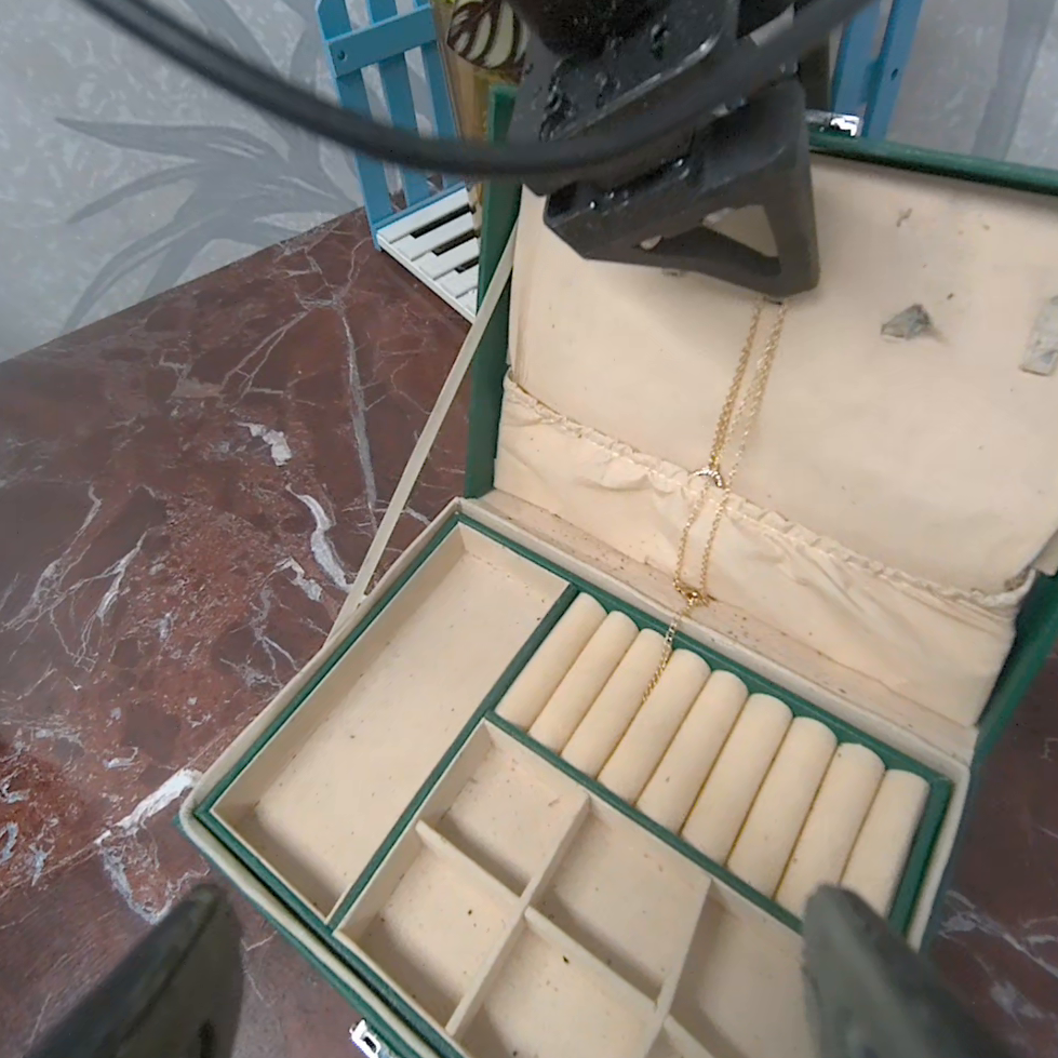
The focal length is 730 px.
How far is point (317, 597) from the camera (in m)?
0.390
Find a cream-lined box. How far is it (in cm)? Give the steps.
Position in the image: (532, 812)
Endpoints: (471, 440), (996, 735)
Span in the image = sqrt((996 - 471)^2 + (735 - 440)^2) = 602 px
Real span: about 23.2 cm
Distance from the camera = focal length * real span / span in the image = 730 * 23.2 / 602 = 28.1 cm
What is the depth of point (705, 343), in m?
0.274
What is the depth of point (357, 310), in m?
0.547
